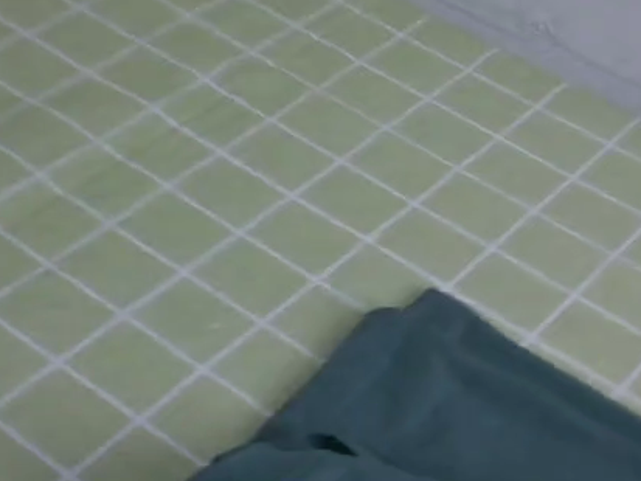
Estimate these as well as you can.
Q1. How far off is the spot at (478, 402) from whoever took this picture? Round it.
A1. 25 inches.

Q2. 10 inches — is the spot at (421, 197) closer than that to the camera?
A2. No.

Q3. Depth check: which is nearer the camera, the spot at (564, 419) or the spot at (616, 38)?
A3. The spot at (564, 419).

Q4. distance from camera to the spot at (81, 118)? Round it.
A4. 31 inches.

